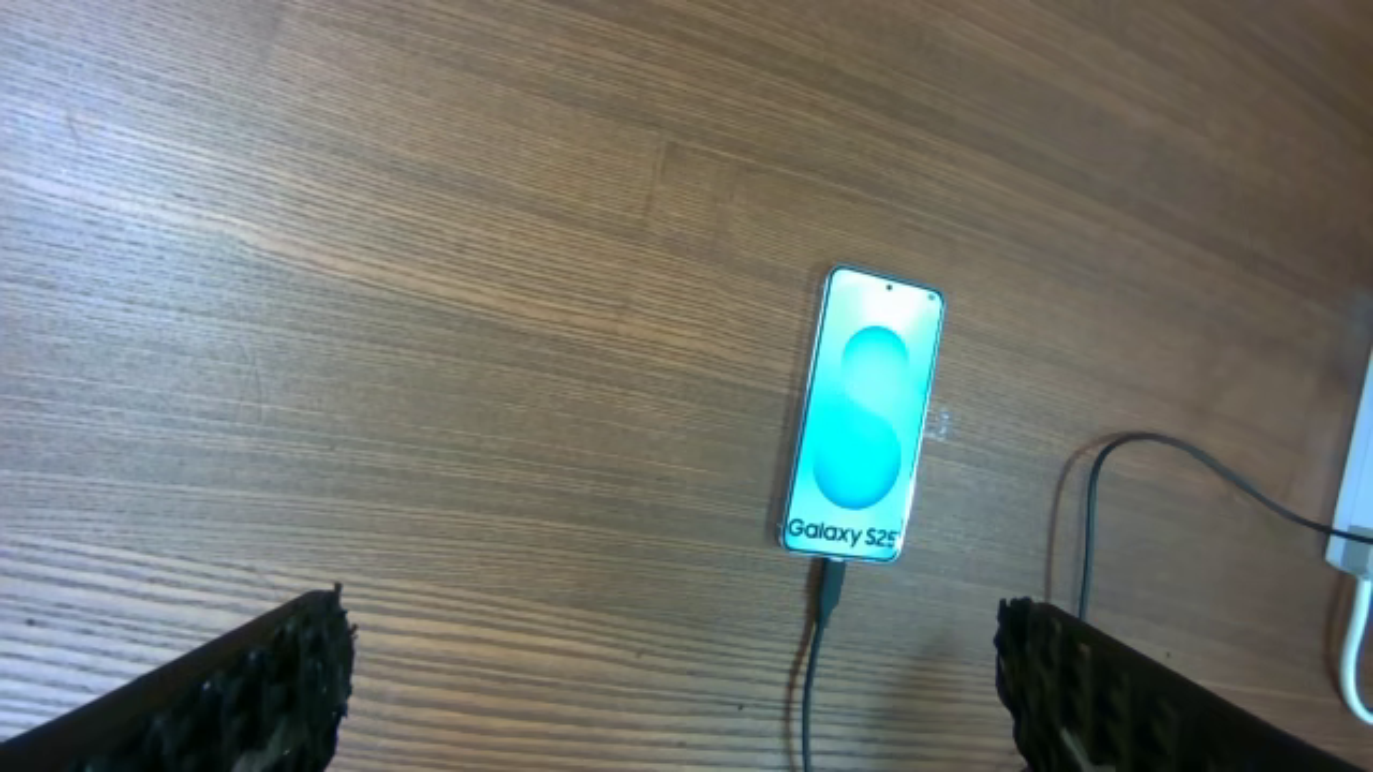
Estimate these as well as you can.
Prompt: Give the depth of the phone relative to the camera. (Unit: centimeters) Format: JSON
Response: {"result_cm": 35.6}

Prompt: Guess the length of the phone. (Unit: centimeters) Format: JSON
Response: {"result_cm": 14.6}

